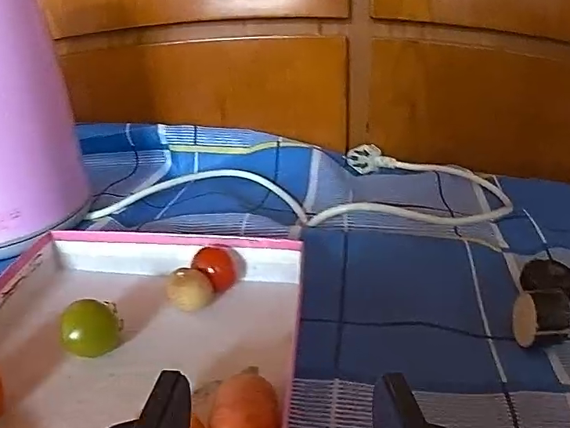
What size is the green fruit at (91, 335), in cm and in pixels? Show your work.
Actual span ≈ 3.0 cm
Edge pixels: (91, 299), (91, 357)
Span in the image = 357 − 299 = 58 px
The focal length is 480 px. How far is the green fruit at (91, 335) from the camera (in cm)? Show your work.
Depth = focal length × actual span / span in the image = 480 × 3.0 / 58 = 24.8 cm
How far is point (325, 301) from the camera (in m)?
0.299
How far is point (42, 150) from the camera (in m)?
0.344
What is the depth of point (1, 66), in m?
0.297
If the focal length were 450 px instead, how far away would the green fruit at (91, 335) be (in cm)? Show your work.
Depth = focal length × actual span / span in the image = 450 × 3.0 / 58 = 23.3 cm
